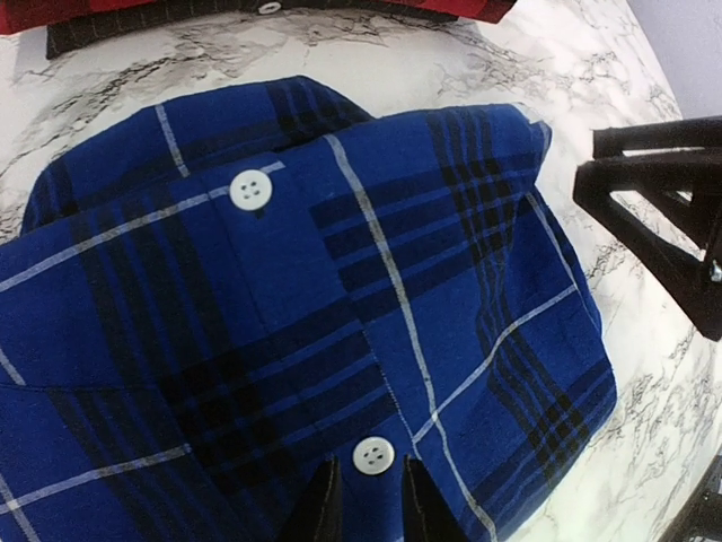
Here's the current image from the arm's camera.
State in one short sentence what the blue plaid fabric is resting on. The blue plaid fabric is resting on a white marble-patterned surface.
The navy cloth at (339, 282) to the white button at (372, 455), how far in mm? about 53 millimetres
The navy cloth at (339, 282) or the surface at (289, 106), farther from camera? the surface at (289, 106)
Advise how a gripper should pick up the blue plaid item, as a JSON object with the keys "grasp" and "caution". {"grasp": "pinch a raised fold of the fabric and lift slowly", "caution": "avoid pulling on the buttons"}
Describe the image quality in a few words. Slightly soft and grainy, but clear enough
